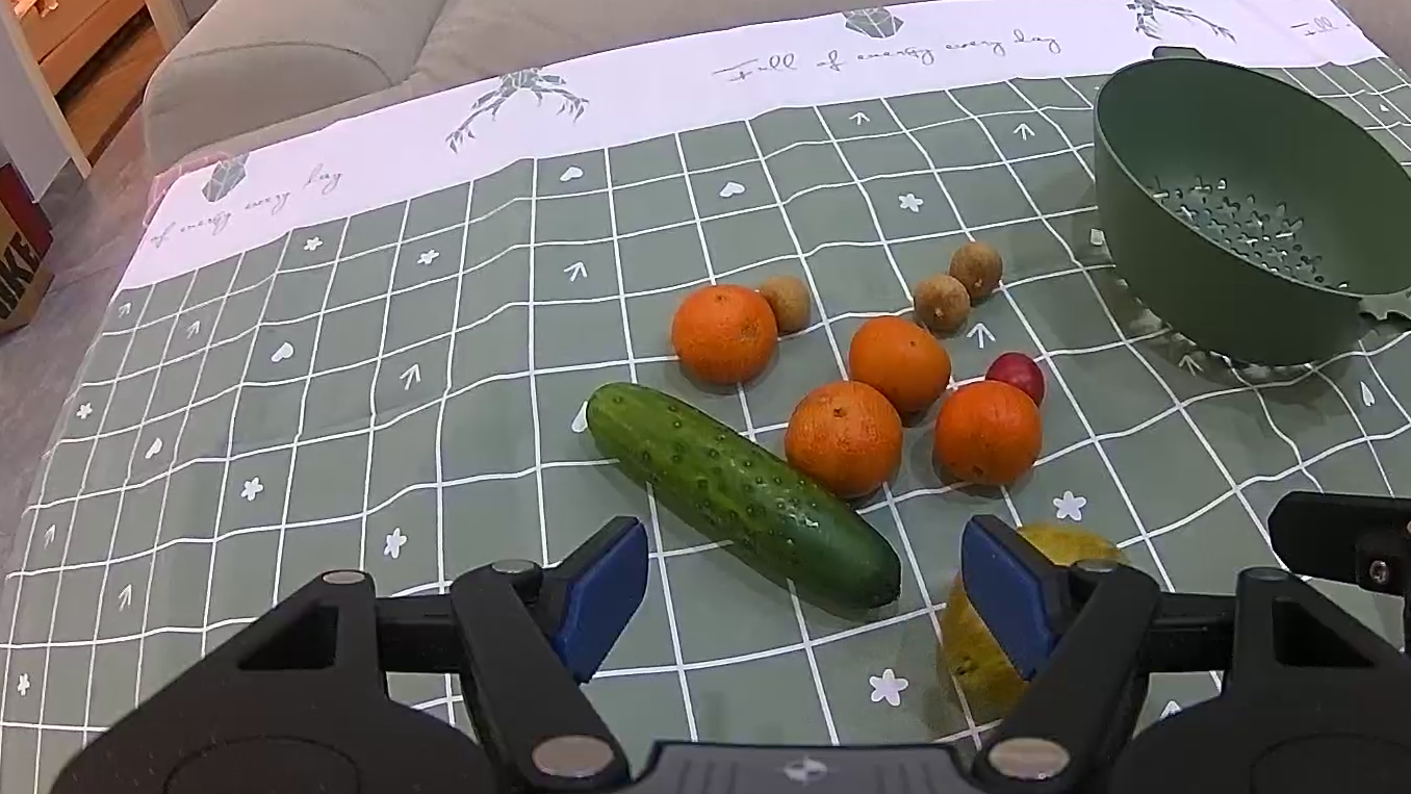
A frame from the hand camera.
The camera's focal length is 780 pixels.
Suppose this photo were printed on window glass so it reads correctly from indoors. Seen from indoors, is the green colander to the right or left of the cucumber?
right
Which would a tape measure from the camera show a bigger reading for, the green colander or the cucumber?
the green colander
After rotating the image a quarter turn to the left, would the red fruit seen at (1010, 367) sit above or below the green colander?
below
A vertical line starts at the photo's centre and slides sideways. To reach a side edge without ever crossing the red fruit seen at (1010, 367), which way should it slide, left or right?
left
